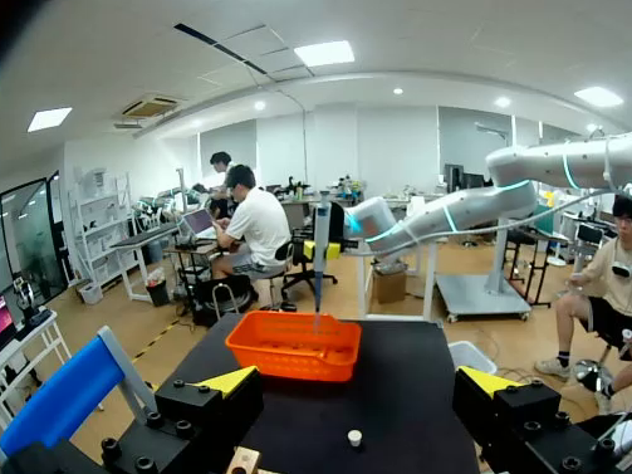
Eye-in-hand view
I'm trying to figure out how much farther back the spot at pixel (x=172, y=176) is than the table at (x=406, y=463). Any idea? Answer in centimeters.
514 cm.
